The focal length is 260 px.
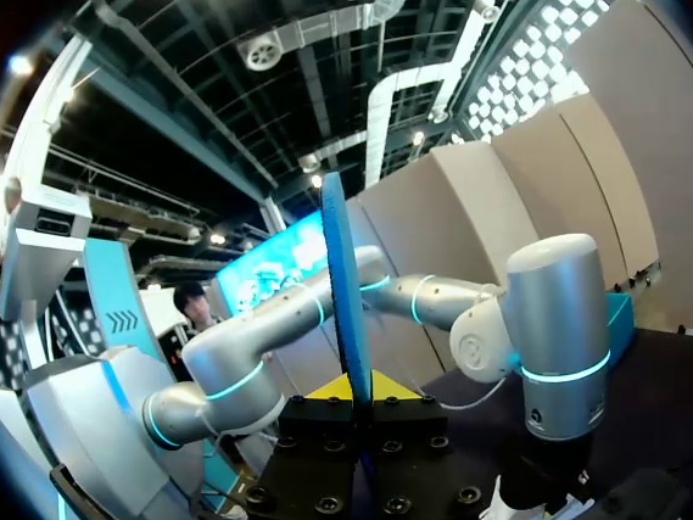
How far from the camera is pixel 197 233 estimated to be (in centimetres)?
642.2

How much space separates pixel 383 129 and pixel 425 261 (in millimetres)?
5670

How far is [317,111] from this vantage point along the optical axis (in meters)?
5.350

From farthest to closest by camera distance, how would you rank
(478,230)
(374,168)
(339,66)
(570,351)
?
(374,168) → (339,66) → (478,230) → (570,351)

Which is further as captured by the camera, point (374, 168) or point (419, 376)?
point (374, 168)

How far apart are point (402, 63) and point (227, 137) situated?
4293 mm

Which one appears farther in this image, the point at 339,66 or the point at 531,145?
the point at 339,66

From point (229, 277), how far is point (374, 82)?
5283 millimetres

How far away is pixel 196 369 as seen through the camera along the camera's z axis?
1.091 feet

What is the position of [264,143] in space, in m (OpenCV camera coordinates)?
(-2.148, -3.056, 5.966)

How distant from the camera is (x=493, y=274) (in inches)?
63.35

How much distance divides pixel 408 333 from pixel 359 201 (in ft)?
3.737

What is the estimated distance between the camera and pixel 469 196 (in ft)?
5.448

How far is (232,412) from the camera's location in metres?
0.325

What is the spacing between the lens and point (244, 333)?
387mm

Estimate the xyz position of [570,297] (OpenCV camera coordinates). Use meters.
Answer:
(0.167, 0.025, 0.136)

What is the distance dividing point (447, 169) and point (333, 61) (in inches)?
180.25

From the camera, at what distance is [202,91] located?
3838 mm

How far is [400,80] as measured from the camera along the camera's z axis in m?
4.668

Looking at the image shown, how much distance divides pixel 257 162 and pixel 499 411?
7025 millimetres

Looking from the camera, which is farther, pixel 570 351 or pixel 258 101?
pixel 258 101

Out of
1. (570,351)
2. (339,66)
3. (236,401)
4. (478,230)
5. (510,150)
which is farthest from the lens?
(339,66)

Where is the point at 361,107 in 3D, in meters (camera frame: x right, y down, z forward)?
(0.311, -3.951, 5.801)
